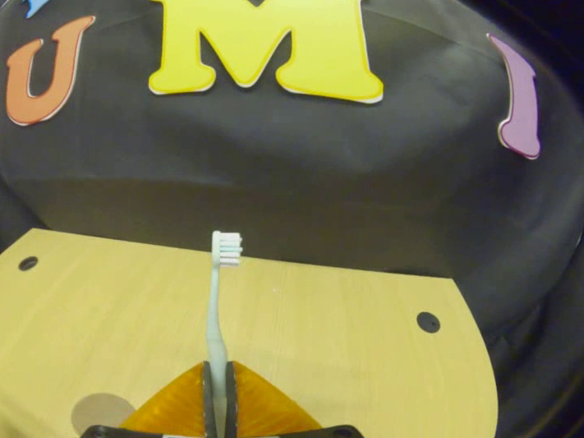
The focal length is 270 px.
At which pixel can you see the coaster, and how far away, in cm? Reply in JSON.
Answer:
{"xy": [99, 412], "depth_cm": 16.0}

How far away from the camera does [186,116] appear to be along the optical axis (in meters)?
0.371

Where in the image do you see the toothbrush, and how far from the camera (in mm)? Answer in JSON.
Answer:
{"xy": [216, 338], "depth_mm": 129}

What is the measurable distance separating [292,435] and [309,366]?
294 millimetres

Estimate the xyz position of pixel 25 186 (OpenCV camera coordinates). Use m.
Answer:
(-0.644, -0.130, 0.404)

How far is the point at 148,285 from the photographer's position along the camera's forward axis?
0.396 meters

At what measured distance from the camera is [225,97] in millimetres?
361

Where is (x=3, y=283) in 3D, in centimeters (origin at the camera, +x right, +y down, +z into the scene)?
(-59.0, 13.1, 28.0)

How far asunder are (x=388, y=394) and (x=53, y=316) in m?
0.545

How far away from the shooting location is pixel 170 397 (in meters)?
0.078

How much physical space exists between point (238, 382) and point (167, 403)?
3.8 centimetres

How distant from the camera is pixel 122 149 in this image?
387 mm

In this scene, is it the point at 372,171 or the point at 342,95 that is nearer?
the point at 342,95

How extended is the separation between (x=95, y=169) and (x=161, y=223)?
187 millimetres

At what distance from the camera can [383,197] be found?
433 mm

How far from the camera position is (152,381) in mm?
230

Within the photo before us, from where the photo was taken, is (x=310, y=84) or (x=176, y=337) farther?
(x=310, y=84)

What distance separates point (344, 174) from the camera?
0.414 meters

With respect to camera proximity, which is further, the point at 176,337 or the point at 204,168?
the point at 204,168
